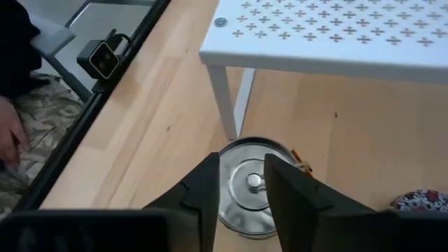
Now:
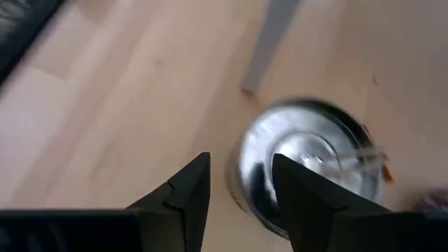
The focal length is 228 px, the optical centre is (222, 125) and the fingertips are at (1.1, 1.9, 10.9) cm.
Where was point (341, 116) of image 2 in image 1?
[275, 145]
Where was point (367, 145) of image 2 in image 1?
[298, 161]
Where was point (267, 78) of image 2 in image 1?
[246, 127]
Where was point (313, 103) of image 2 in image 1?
[257, 139]
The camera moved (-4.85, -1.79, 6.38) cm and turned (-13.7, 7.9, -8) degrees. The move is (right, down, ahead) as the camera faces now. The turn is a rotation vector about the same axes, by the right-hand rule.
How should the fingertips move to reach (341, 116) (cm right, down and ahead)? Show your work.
Same point in image 1: (275, 145)
Lens distortion: small
Without the rotation = (275, 145) rotated by (13.7, -7.9, 8) degrees = (243, 95)
Disparity in x = 243 - 341 = -98 px
Pixels from centre = 243 - 222 = 21 px
Depth = (focal length * move right - pixels from centre * move ahead) / disparity = (228 * (-4.85) - 21 * 6.38) / (-98) = (-1105.8 - 133.98) / (-98) = -1239.78 / (-98) = 12.7 cm
Right of the camera = (x - centre x) * depth / focal length = (341 - 222) * 12.7 / 228 = 6.6 cm
Down from the camera = (y - centre y) * depth / focal length = (116 - 125) * 12.7 / 228 = -0.5 cm
Offset = (right, down, depth) - fingertips = (6.6, -0.5, 12.7) - (1.1, 1.9, 10.9) = (5.5, -2.4, 1.8) cm
Would the fingertips close on that exact spot? no
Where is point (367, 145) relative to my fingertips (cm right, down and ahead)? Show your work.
Same point in image 1: (298, 161)
Lens distortion: small
Without the rotation = (298, 161) rotated by (13.7, -7.9, 8) degrees = (262, 114)
Disparity in x = 262 - 367 = -105 px
Pixels from centre = 262 - 222 = 40 px
Depth = (focal length * move right - pixels from centre * move ahead) / disparity = (228 * (-4.85) - 40 * 6.38) / (-105) = (-1105.8 - 255.2) / (-105) = -1361 / (-105) = 13.0 cm
Right of the camera = (x - centre x) * depth / focal length = (367 - 222) * 13.0 / 228 = 8.3 cm
Down from the camera = (y - centre y) * depth / focal length = (145 - 125) * 13.0 / 228 = 1.1 cm
Offset = (right, down, depth) - fingertips = (8.3, 1.1, 13.0) - (1.1, 1.9, 10.9) = (7.2, -0.8, 2.1) cm
Would the fingertips close on that exact spot? no
